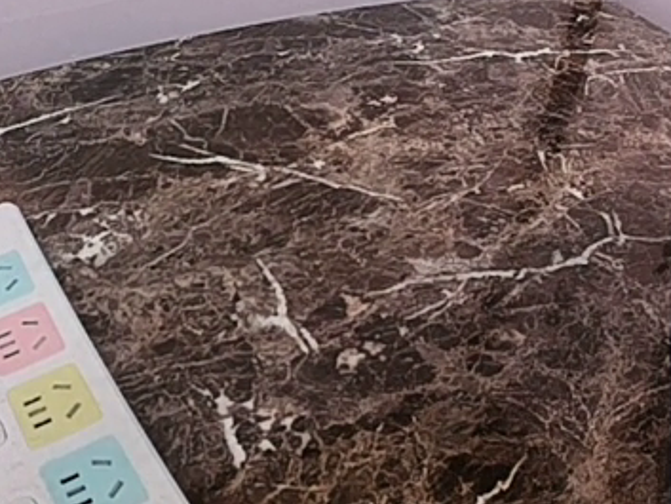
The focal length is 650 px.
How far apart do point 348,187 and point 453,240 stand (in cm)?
7.7

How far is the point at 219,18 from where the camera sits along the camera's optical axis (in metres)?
0.60

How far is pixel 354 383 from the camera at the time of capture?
313mm

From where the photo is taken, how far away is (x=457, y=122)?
0.49 m

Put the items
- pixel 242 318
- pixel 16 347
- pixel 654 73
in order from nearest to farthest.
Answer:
pixel 16 347 < pixel 242 318 < pixel 654 73

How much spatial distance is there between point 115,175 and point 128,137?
1.78 inches

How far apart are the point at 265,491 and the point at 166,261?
14.9 cm

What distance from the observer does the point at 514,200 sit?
0.43 metres

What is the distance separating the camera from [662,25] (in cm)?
79.1

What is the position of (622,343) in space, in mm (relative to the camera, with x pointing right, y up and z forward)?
(164, -52, 346)

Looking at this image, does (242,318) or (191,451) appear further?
(242,318)

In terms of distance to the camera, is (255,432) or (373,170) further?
(373,170)

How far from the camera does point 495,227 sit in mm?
408

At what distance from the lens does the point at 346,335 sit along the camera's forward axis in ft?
1.09

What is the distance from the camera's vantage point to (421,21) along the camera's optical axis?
0.63 metres

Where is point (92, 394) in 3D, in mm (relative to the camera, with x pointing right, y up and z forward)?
(-100, -61, 256)

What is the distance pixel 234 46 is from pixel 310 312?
31.1cm

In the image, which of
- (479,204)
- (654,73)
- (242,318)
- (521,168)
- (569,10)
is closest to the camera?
(242,318)

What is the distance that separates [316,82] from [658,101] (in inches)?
12.96

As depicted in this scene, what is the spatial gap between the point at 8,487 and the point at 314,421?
138 mm

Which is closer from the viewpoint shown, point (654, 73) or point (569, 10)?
point (654, 73)

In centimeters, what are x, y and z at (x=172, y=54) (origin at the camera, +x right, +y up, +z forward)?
(-14.0, 17.3, 53.8)

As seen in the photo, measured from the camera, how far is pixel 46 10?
1.656ft
